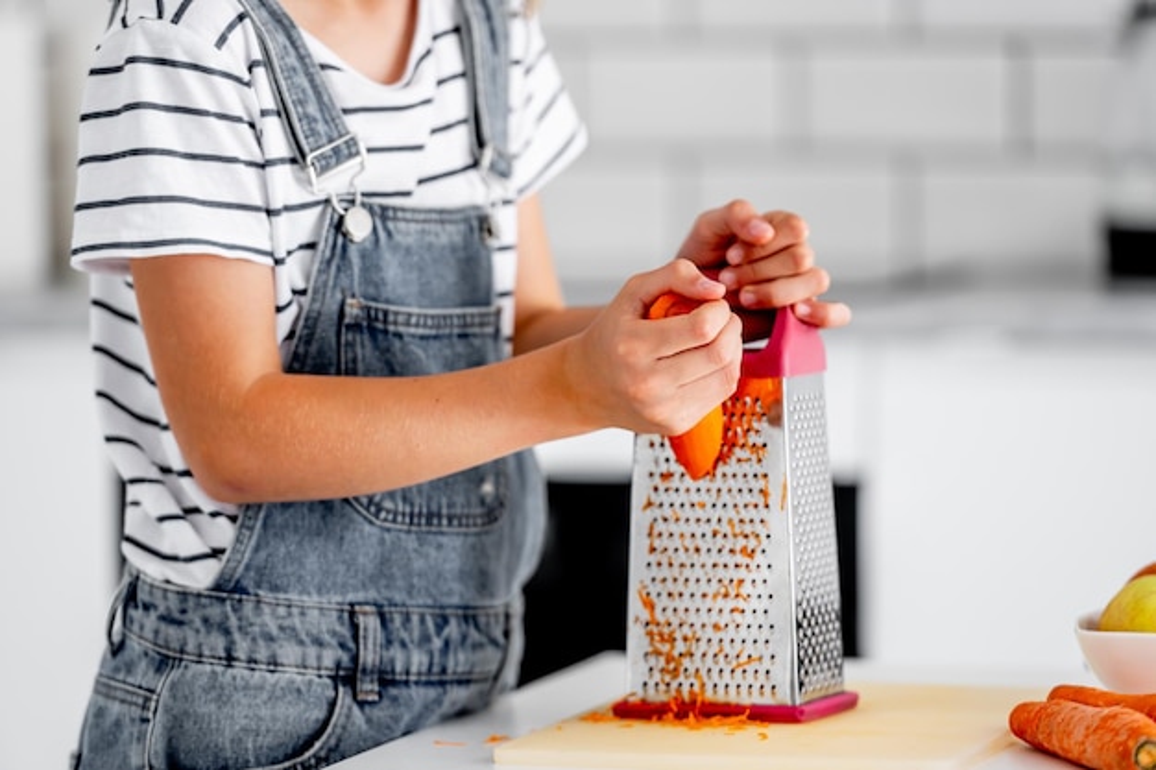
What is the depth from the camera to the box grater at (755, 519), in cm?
176.4
